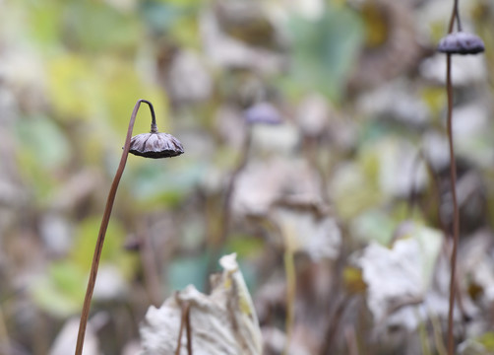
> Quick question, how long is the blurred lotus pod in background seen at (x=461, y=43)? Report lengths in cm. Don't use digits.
seven centimetres
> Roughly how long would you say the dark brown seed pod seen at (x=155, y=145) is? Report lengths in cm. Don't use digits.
eight centimetres
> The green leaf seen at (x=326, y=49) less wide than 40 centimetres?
yes
